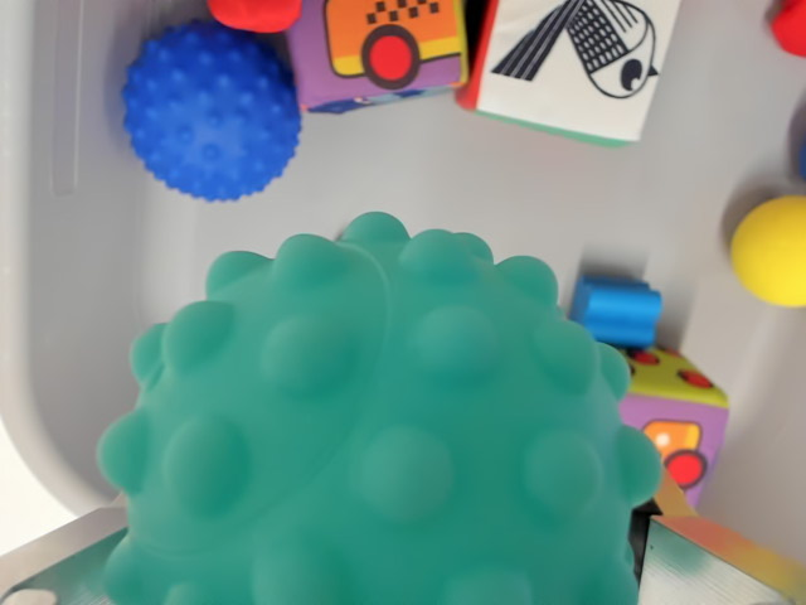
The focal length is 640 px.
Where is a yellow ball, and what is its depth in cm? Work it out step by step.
Pixel: (768, 248)
Edge pixels: (768, 202), (768, 301)
Size in pixels = 301 − 202 = 99 px
Physical size ≈ 5.4 cm
Depth = focal length × physical size / size in pixels = 640 × 5.4 / 99 = 34.9 cm
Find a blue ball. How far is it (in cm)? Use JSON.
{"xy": [208, 93], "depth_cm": 28.9}
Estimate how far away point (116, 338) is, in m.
0.367
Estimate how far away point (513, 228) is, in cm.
38.6
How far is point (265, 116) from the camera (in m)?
0.303
